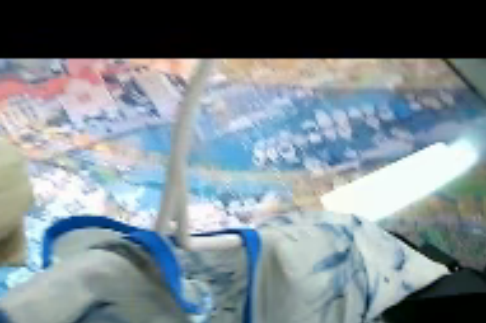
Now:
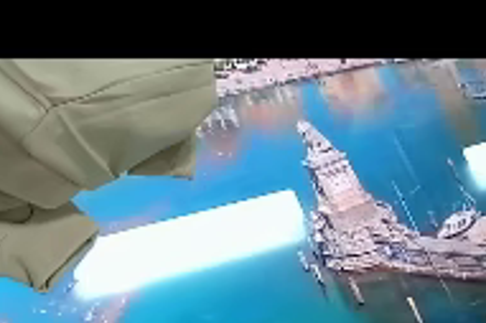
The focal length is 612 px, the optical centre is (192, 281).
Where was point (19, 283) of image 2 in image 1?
out of view
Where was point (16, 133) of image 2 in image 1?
out of view
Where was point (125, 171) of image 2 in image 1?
out of view
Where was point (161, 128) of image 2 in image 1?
out of view
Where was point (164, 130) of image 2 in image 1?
out of view
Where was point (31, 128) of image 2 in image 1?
out of view
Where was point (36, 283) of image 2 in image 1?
out of view
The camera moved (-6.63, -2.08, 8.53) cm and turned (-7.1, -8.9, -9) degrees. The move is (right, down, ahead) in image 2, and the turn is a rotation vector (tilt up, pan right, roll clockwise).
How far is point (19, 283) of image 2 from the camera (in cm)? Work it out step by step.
In image 1: out of view, so can't triangulate
Depth ≈ 53.5 cm
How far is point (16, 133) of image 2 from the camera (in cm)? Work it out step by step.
In image 1: out of view, so can't triangulate
Depth ≈ 49.1 cm
